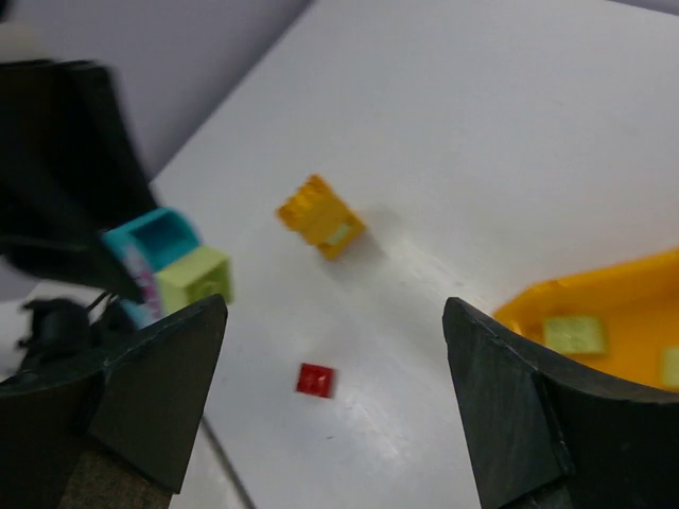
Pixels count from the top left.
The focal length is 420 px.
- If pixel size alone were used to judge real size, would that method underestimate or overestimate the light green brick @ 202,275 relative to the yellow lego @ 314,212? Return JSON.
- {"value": "overestimate"}
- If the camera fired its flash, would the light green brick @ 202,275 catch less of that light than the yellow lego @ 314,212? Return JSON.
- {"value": "no"}
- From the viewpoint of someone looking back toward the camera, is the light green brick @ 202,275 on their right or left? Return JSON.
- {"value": "right"}
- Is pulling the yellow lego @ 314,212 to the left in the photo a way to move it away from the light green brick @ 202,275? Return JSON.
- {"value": "no"}
